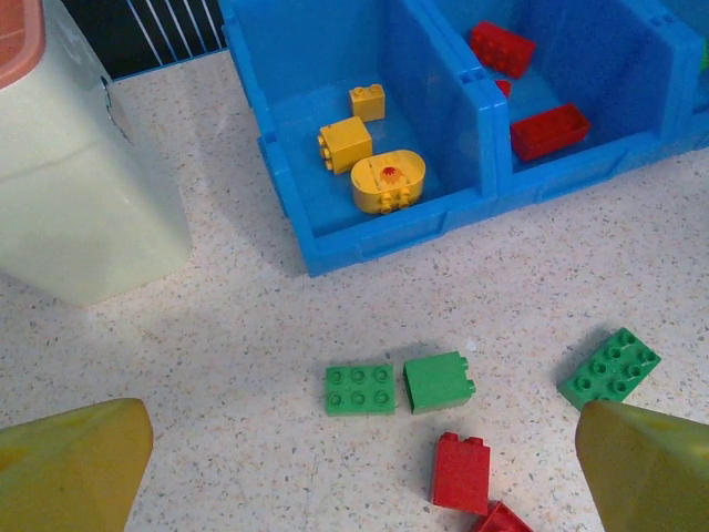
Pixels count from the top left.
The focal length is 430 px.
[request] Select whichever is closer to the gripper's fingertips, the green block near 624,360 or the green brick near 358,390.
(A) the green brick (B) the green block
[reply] A
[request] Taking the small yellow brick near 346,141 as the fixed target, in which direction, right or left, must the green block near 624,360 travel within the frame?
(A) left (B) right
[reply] A
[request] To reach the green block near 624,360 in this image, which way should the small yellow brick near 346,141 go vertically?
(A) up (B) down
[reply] B
